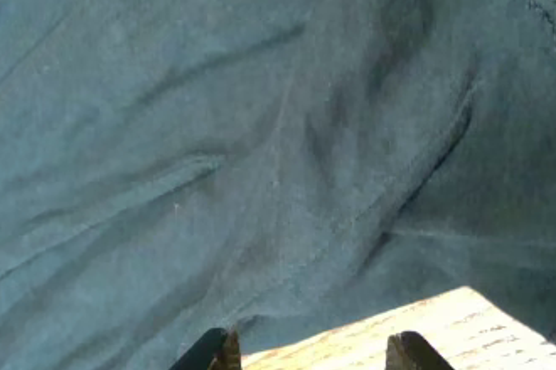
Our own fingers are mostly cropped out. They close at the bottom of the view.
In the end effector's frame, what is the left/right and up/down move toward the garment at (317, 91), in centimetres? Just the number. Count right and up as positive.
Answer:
(0.2, 2.5)
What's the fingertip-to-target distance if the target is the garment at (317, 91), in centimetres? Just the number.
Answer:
7.7
